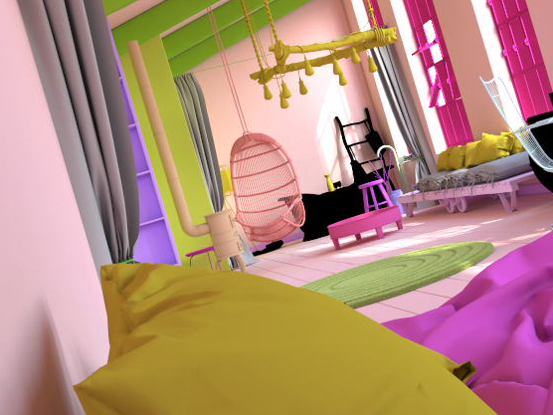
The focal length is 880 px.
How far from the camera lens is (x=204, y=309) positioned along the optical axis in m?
1.05

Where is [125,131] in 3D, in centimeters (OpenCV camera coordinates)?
(-69, -35, 412)

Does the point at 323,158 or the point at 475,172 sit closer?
the point at 475,172

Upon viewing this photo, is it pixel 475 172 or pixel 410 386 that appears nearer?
pixel 410 386

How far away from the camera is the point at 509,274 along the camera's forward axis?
8.55ft

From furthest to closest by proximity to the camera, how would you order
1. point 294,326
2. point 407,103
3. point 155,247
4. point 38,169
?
point 407,103, point 155,247, point 38,169, point 294,326

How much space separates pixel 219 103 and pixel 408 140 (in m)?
3.26

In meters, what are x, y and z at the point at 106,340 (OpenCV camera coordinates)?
(-0.61, 0.48, 3.25)

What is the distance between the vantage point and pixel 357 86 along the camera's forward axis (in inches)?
574

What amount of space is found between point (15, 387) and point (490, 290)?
1.60 meters

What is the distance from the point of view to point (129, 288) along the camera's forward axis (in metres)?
1.55

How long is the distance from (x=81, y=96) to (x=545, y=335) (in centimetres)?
260

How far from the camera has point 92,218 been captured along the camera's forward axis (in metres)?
3.95

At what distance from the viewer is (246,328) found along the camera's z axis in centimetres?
100

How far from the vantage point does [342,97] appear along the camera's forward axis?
47.7ft

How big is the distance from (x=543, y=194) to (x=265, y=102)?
6.11 m

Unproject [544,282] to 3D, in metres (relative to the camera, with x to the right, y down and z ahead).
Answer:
(0.73, 0.20, 2.36)

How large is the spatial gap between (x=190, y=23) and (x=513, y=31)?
4544 millimetres

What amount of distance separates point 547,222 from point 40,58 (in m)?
4.39

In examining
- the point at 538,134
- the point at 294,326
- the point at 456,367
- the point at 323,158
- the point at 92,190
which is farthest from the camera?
the point at 323,158

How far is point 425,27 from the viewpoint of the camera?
12.4 metres

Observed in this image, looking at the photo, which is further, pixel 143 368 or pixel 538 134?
pixel 538 134

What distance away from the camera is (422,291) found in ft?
18.0
